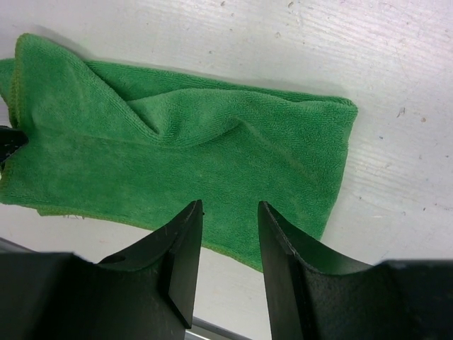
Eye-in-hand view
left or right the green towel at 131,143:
Left.
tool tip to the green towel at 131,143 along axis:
7.9 cm.
